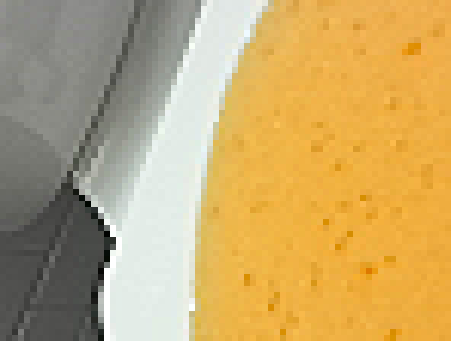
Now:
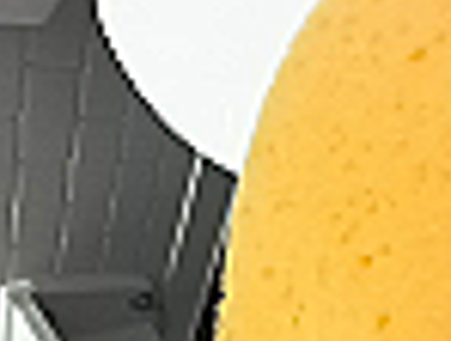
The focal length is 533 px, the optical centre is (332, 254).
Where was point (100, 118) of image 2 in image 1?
[60, 307]
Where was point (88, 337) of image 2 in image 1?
out of view
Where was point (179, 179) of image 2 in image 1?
out of view
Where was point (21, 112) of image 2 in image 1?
out of view
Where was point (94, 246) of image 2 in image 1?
out of view
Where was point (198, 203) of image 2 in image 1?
out of view
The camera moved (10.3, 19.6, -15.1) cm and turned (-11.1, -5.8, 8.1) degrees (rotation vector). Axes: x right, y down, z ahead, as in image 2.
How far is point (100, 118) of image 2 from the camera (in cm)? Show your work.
In image 1: (60, 307)
Lens distortion: small
Corrected for the turn = (60, 307) rotated by (11.1, 5.8, -8.1) degrees = (129, 236)
Parallax in y = 236 − 118 = 118 px
Pixels from centre = 236 − 254 = -18 px
Depth = (focal length × move down − pixels from centre × move ahead) / parallax = (533 × 19.6 − (-18) × (-15.1)) / 118 = (10446.8 − 271.8) / 118 = 10175 / 118 = 86.2 cm
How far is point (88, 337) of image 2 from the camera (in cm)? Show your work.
In image 1: out of view, so can't triangulate
Depth ≈ 105.9 cm
